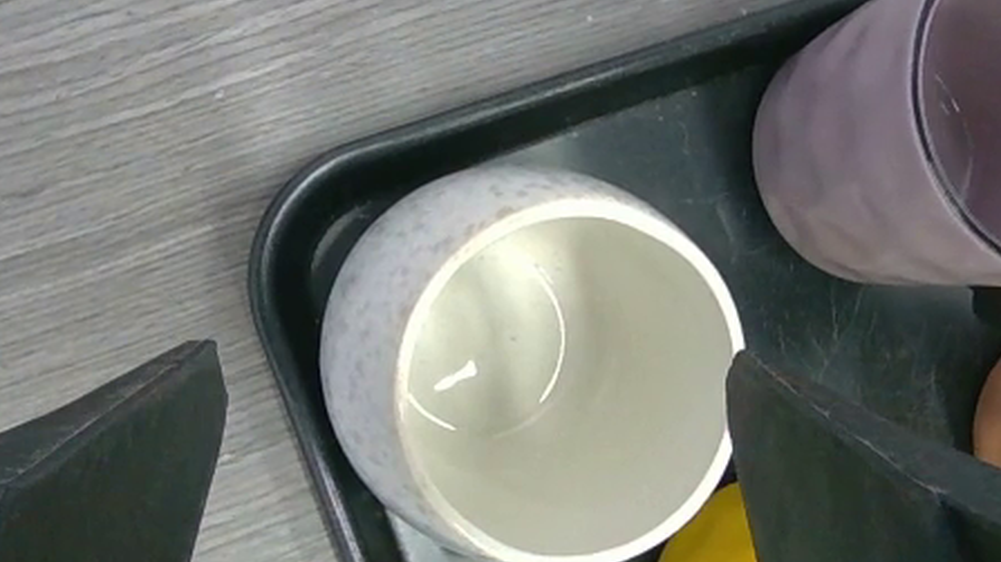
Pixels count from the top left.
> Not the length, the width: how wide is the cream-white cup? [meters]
0.084
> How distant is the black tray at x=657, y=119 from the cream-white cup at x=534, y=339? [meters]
0.080
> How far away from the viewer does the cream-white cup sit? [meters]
0.259
